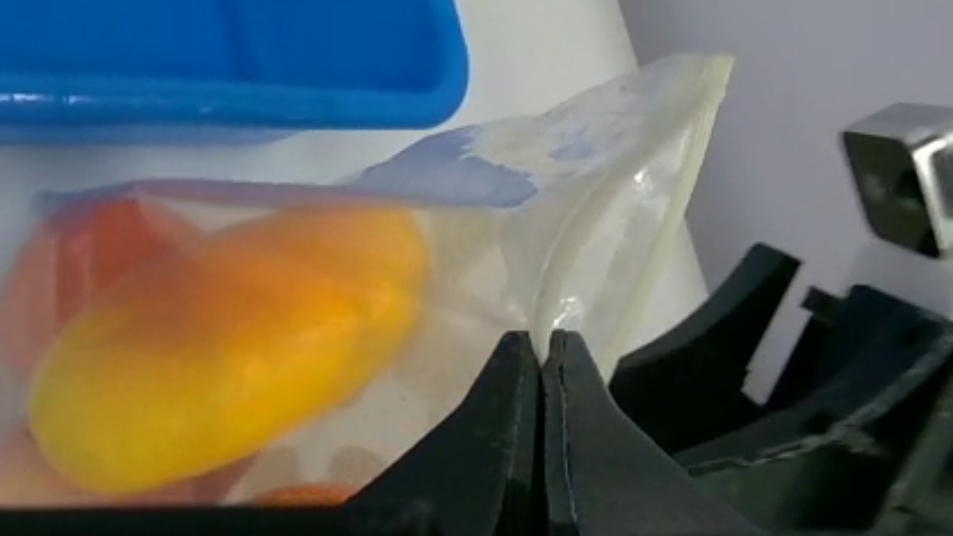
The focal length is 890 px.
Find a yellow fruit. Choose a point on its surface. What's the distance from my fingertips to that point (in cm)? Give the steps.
Where the fingertips would meet: at (541, 356), depth ~ 14.9 cm
Yellow fruit: at (238, 336), depth ~ 24.0 cm
Forward = object depth - fingertip depth = 24.0 - 14.9 = 9.1 cm
Right of the fingertips ~ -8.1 cm
Down from the fingertips ~ 0.7 cm
Straight-line distance = sqrt(forward**2 + right**2 + down**2) = sqrt(9.1**2 + (-8.1)**2 + 0.7**2) = 12.2 cm
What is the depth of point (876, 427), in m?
0.228
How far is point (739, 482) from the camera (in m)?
0.224
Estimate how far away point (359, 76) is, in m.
0.464
